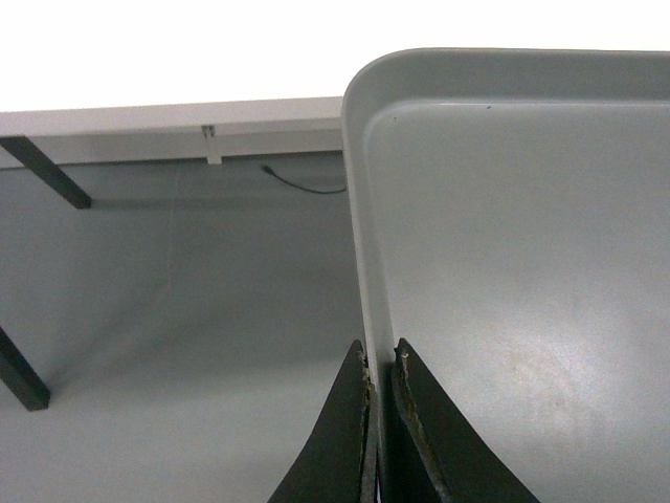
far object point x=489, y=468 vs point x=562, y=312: point x=562, y=312
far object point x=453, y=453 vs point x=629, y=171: point x=629, y=171
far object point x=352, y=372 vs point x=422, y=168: point x=422, y=168
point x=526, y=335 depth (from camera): 0.111 metres
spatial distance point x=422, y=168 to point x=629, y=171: 0.073 metres
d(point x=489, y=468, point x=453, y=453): 0.006 metres
